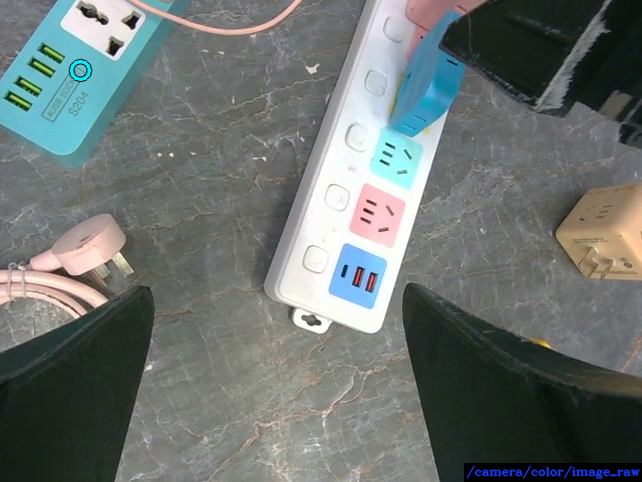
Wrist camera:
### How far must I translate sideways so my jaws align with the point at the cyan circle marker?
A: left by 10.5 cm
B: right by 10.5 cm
A

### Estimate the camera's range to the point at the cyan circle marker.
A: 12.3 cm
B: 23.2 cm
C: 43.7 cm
B

